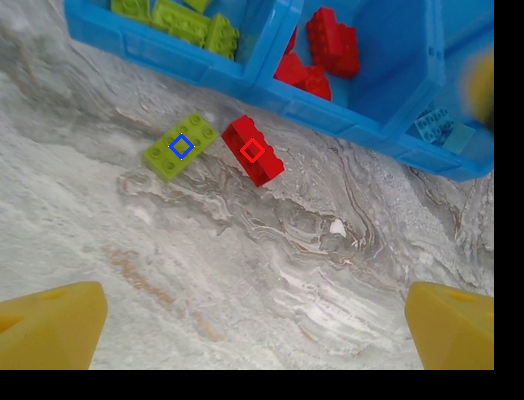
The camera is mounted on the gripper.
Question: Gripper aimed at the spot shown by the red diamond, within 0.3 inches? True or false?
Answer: false

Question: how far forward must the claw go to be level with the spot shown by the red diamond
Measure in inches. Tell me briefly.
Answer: 7.6 inches more.

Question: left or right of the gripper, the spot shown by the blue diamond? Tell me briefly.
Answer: I'd say left.

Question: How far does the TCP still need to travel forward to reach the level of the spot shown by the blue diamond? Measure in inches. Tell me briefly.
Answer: It's 7.2 inches.

